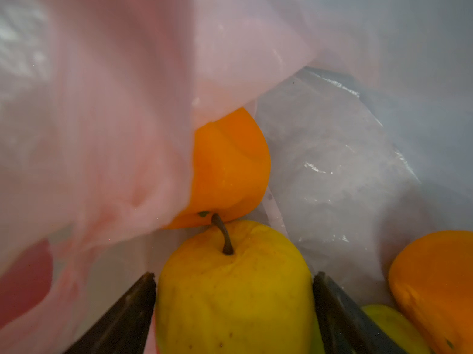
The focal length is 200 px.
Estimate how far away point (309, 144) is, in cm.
15.0
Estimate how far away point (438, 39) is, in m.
0.163
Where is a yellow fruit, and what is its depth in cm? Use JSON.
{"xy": [234, 311], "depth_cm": 7.2}
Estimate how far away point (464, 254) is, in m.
0.103
